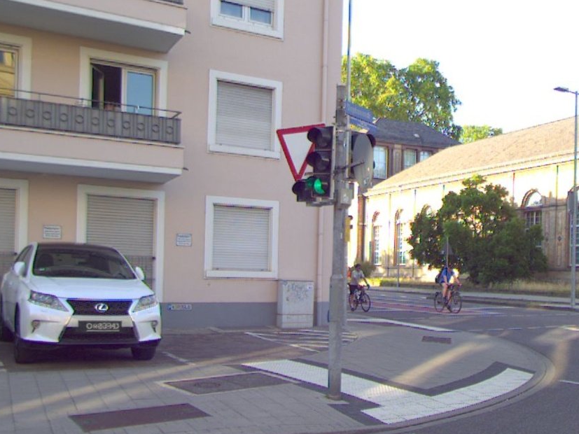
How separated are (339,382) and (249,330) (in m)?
5.58

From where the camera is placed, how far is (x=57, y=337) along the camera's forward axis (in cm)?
911

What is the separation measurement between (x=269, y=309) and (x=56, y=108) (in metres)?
6.14

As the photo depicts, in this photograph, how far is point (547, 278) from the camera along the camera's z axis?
43.7 metres

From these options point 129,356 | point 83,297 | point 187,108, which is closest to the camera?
point 83,297

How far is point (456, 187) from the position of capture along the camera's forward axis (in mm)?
54460

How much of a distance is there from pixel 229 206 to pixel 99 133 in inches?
138

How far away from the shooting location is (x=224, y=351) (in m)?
11.1

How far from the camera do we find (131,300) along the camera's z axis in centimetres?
986

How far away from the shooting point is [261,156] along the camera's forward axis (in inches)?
630

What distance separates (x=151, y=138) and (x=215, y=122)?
2270 mm

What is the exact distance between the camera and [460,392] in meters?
8.55

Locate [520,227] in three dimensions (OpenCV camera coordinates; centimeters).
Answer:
(1665, 75, 4846)

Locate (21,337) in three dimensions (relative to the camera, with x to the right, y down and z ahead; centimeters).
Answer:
(-344, 151, 912)

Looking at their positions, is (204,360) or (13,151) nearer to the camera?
(204,360)

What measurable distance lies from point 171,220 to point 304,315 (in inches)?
144

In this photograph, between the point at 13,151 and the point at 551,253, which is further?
the point at 551,253

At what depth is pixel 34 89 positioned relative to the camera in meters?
14.1

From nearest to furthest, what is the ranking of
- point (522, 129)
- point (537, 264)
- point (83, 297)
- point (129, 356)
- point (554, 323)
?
point (83, 297) → point (129, 356) → point (554, 323) → point (537, 264) → point (522, 129)

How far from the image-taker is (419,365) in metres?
10.4

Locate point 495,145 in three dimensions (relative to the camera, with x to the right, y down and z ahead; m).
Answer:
(19.02, -6.31, 62.80)

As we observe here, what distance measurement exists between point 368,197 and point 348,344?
65892 millimetres

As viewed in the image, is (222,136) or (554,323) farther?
(554,323)
